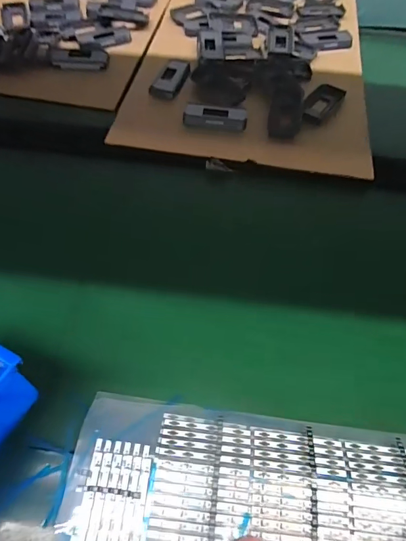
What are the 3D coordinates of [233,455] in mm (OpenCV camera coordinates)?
(20, 123, 259)

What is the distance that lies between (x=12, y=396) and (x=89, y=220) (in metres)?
0.307

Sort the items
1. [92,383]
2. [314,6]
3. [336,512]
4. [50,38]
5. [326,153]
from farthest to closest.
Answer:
1. [314,6]
2. [50,38]
3. [326,153]
4. [92,383]
5. [336,512]

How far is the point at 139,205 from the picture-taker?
548mm

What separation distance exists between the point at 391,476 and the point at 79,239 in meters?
0.421

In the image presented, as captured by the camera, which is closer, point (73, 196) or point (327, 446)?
point (327, 446)

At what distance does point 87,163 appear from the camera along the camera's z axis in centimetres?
50.1

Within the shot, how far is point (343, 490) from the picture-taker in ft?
0.816

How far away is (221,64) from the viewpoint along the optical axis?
51.8 cm

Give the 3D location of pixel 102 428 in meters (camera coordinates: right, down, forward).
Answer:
(-0.070, 0.109, 0.269)

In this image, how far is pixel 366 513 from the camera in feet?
0.802

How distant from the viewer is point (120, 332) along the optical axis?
1.151 ft

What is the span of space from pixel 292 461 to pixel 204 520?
0.218ft

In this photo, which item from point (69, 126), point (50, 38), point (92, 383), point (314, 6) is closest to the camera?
point (92, 383)

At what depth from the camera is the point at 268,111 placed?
0.468 metres

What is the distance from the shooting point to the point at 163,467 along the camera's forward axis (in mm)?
255

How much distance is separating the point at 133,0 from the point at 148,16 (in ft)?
0.173

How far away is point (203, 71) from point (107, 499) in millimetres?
489

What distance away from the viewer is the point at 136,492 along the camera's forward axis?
9.76 inches

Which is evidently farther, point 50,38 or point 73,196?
point 50,38

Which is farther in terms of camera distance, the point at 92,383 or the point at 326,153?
the point at 326,153

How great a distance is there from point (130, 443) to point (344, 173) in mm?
345

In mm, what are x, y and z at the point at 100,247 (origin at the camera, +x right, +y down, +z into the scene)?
(-139, -31, 528)
